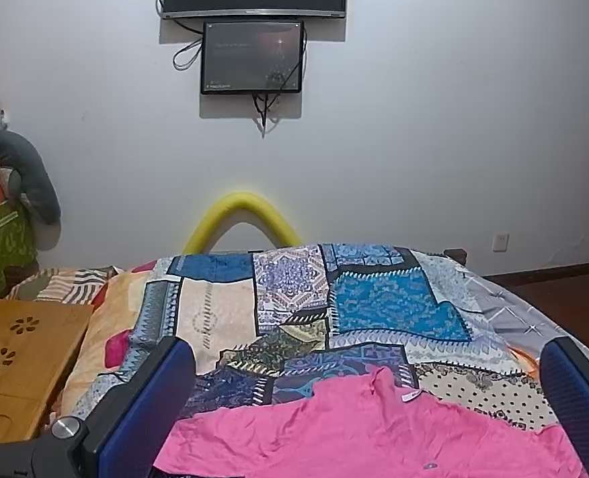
**Would you say the surface at (366,160) lies more than 1 m from where the camera is?
Options: No | Yes**
Yes

**Would you say the surface at (206,438) lies more than 1 m from where the camera is?
Options: No | Yes**
No

**Would you say the surface at (522,184) lies more than 4 m from where the camera is?
Options: No | Yes**
No

